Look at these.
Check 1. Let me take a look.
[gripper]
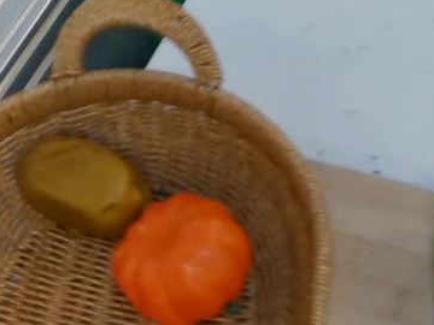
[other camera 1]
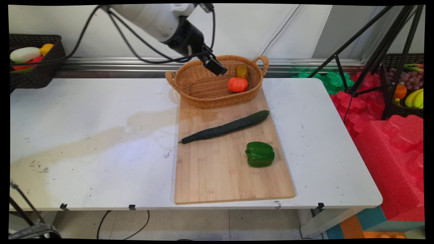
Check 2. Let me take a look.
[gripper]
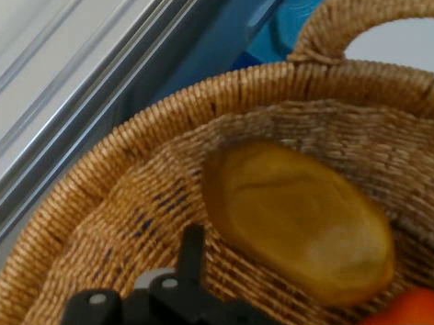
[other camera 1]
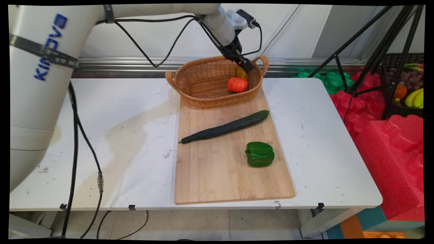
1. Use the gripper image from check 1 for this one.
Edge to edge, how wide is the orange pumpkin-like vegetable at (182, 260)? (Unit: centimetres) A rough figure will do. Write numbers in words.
Eight centimetres.
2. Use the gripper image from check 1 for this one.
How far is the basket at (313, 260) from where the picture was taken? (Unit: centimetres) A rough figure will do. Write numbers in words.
Thirty-eight centimetres.
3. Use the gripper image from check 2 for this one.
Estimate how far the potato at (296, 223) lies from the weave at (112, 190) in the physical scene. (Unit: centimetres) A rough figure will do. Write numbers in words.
Eight centimetres.
